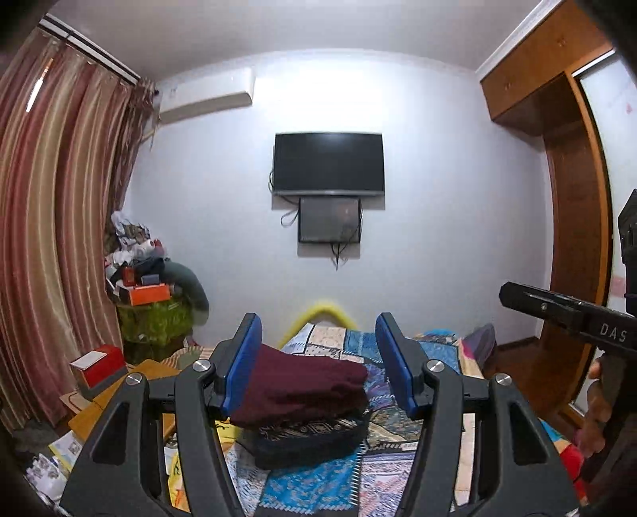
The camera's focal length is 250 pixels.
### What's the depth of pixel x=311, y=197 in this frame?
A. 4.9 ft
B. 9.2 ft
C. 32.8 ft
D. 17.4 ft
A

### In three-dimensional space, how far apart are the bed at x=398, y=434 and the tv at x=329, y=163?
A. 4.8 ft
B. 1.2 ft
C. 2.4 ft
A

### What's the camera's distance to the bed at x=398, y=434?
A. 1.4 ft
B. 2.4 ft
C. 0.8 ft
A

